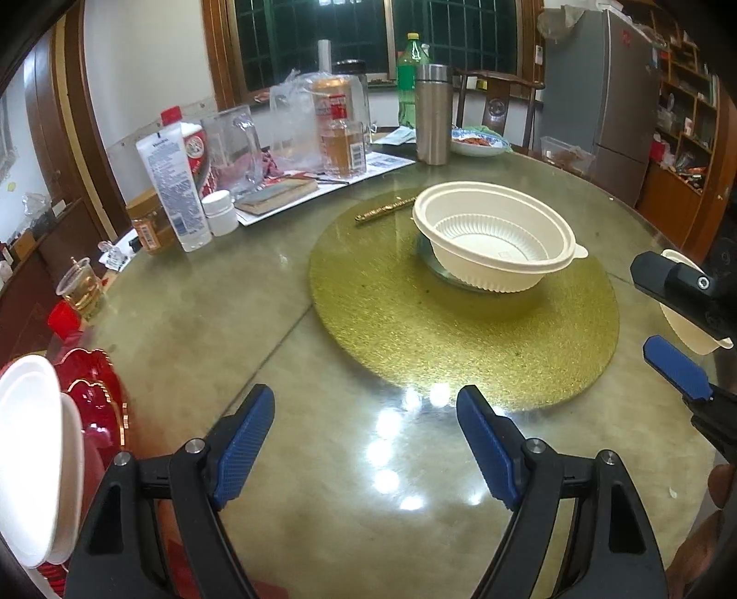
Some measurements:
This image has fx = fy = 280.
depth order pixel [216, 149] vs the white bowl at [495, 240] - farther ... Pixel [216, 149]
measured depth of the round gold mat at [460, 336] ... 19.9 centimeters
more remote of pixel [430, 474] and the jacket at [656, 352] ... No jacket in this image
